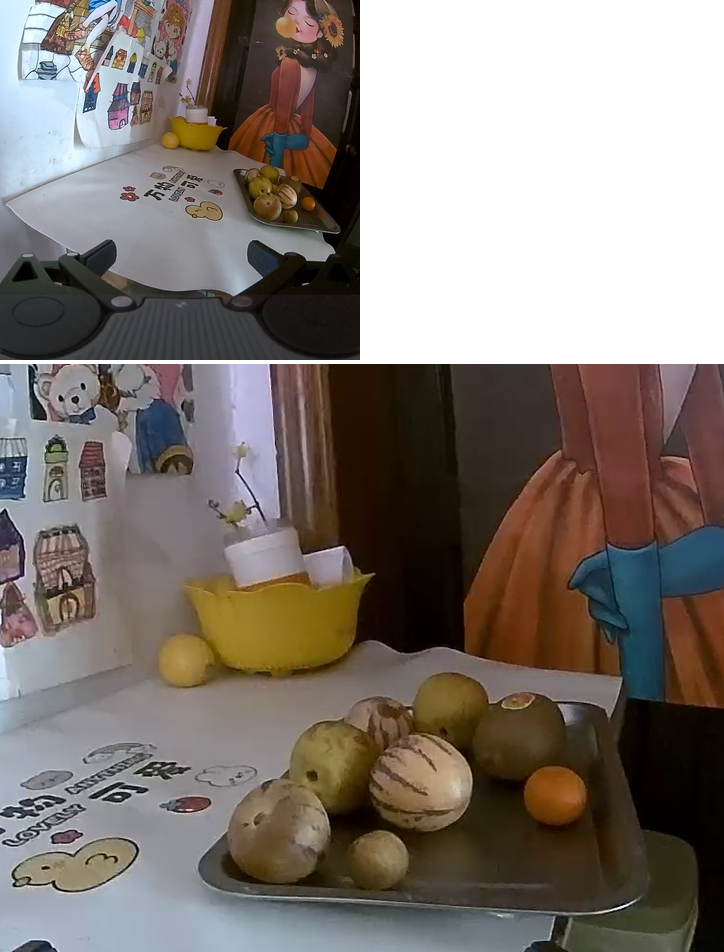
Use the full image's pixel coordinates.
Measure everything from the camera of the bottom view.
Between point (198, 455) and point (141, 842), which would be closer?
point (141, 842)

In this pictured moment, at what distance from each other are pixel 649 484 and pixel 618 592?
162 mm

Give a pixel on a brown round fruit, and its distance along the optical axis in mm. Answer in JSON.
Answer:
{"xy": [280, 833], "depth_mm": 304}

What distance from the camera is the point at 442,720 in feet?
1.538

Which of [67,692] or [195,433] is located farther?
[195,433]

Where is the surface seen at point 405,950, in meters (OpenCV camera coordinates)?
(0.019, 0.115, 0.262)

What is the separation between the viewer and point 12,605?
0.579m

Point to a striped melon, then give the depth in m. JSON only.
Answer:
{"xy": [421, 781], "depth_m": 0.347}

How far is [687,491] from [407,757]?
2.406 feet

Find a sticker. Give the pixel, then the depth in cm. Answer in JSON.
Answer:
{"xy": [518, 702], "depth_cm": 41.9}

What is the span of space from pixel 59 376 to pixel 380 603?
54.0 cm

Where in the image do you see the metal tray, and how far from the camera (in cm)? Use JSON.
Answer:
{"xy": [584, 871], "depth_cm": 30.4}

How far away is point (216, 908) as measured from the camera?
0.295 meters

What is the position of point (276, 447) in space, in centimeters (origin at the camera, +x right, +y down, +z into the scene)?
(-10.4, -27.2, 87.4)

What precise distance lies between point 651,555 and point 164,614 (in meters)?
0.647

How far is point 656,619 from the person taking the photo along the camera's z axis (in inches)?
36.62

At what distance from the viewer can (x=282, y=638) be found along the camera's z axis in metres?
0.728

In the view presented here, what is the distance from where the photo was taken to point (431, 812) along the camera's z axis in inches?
13.64

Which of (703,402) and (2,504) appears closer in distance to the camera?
(2,504)

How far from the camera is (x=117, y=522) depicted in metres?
0.712

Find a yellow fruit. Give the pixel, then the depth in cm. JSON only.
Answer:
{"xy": [186, 658], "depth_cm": 71.5}

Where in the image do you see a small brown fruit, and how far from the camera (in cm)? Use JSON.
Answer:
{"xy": [378, 859], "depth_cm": 29.6}

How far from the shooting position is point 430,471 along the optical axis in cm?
102.6
